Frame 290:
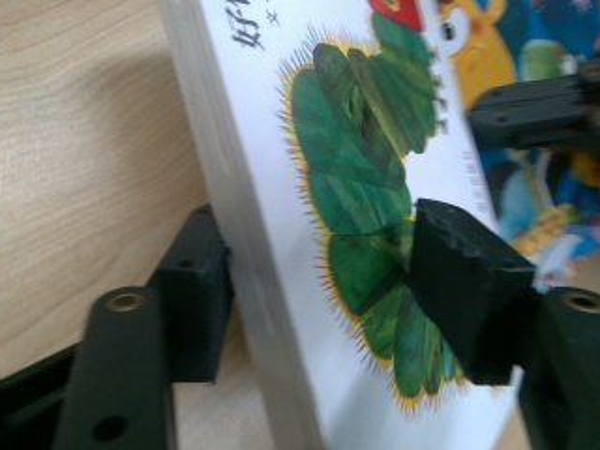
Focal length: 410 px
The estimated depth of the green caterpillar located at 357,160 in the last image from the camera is twelve centimetres.
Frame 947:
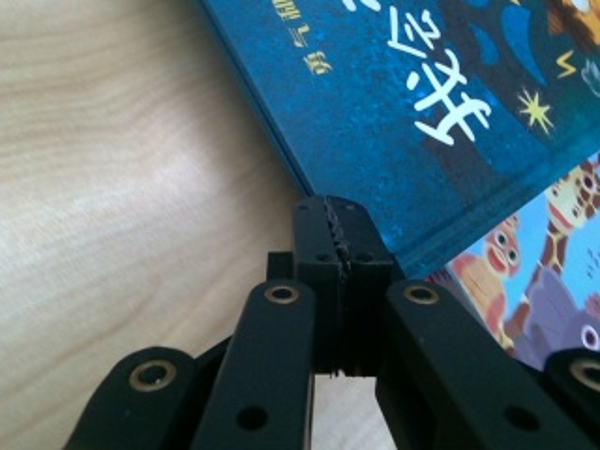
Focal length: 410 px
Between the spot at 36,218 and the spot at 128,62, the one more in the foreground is the spot at 36,218.
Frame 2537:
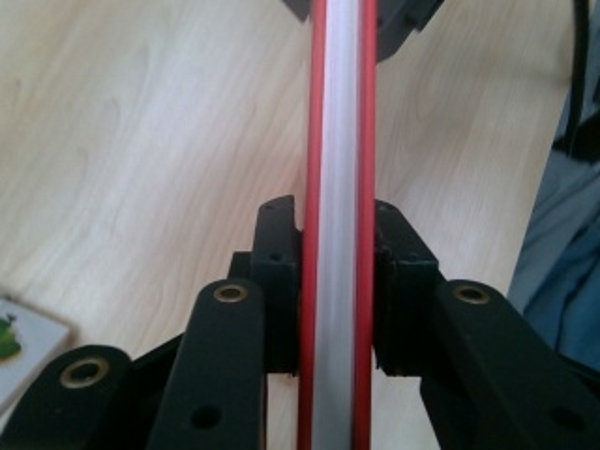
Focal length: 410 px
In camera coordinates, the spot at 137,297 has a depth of twenty-eight centimetres.
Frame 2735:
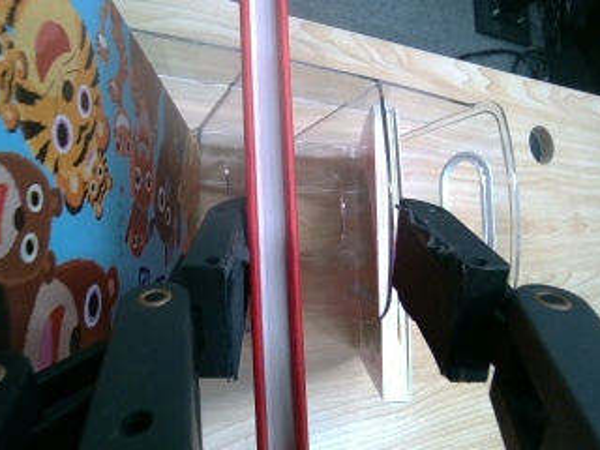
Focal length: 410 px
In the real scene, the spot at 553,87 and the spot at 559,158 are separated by ten centimetres, point to point.
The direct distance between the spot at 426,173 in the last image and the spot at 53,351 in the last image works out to thirty-nine centimetres.
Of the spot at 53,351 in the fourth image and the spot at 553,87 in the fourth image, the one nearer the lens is the spot at 53,351 in the fourth image.
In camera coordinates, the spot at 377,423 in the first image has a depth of eleven centimetres.
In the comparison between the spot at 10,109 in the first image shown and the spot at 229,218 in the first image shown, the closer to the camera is the spot at 229,218 in the first image shown.
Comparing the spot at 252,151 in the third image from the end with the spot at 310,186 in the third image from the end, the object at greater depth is the spot at 252,151 in the third image from the end.
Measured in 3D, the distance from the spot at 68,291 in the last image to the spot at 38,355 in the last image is two centimetres.
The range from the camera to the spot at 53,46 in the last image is nine centimetres.
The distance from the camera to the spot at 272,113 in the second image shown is eleven centimetres.
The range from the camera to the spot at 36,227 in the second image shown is ten centimetres.
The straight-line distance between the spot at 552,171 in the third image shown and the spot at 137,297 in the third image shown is thirty-eight centimetres.
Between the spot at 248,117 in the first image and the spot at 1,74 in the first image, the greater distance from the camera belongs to the spot at 1,74 in the first image.
